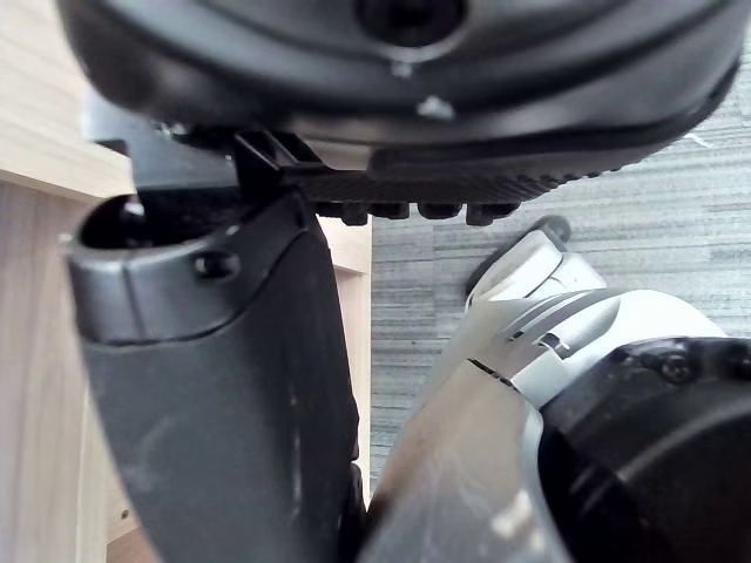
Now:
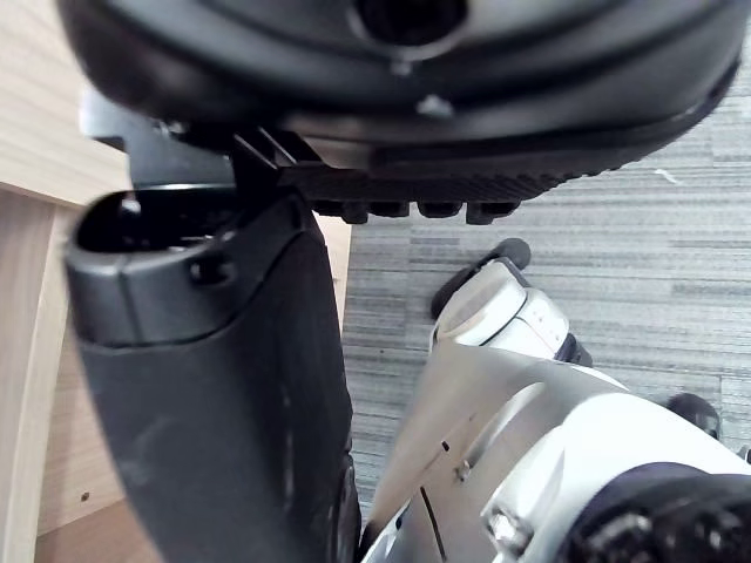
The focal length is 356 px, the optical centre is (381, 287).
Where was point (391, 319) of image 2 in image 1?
[420, 310]
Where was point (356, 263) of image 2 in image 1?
[379, 255]
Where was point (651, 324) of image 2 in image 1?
[692, 292]
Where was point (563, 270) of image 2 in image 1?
[596, 245]
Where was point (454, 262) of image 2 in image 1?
[481, 246]
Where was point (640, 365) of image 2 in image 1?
hidden
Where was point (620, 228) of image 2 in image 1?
[652, 197]
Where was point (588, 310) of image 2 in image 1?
[625, 284]
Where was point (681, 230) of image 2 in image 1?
[715, 194]
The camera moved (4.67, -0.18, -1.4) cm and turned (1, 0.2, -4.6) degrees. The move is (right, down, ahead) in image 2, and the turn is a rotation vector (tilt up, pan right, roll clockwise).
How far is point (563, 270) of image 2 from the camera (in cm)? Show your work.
Same point in image 1: (596, 245)
Lens distortion: small
With the camera's turn undone = (596, 245) rotated by (-1, -0.2, 4.6) degrees = (596, 269)
Shift in x = 596 - 563 = 33 px
Pixels from centre = 596 - 381 = 215 px
Depth = (focal length × move right - pixels from centre × move ahead) / shift = (356 × 4.67 - 215 × (-1.4)) / 33 = (1662.52 - (-301)) / 33 = 1963.52 / 33 = 59.5 cm
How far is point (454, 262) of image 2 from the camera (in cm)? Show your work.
Same point in image 1: (481, 246)
Lens distortion: small
With the camera's turn undone = (481, 246) rotated by (-1, -0.2, 4.6) degrees = (482, 260)
Shift in x = 482 - 454 = 28 px
Pixels from centre = 482 - 381 = 101 px
Depth = (focal length × move right - pixels from centre × move ahead) / shift = (356 × 4.67 - 101 × (-1.4)) / 28 = (1662.52 - (-141.4)) / 28 = 1803.92 / 28 = 64.4 cm
